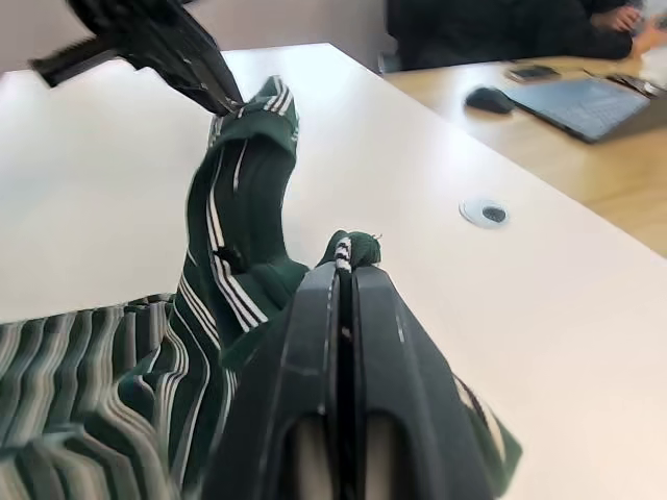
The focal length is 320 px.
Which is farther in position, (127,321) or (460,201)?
(460,201)

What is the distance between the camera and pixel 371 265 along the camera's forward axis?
0.10 metres

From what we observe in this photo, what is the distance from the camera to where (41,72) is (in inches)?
6.65

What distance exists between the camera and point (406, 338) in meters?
0.06

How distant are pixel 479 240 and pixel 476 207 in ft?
0.21

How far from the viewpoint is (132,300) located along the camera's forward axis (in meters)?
0.28

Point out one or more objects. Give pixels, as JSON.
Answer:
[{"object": "laptop", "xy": [589, 104]}, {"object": "striped T-shirt", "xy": [240, 219]}]

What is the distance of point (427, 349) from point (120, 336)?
26.8 cm

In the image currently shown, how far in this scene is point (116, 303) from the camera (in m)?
0.28

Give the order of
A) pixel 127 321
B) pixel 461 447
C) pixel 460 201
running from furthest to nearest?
pixel 460 201 > pixel 127 321 > pixel 461 447

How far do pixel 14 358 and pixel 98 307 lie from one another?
0.07 meters

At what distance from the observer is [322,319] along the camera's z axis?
0.07 m

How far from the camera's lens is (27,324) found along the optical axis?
0.26 meters

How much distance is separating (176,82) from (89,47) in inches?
1.99

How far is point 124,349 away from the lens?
0.24m

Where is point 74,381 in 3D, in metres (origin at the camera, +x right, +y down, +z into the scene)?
(-0.187, 0.083, 0.225)

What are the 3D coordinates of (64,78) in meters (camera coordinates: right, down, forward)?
(-0.158, -0.108, 0.180)
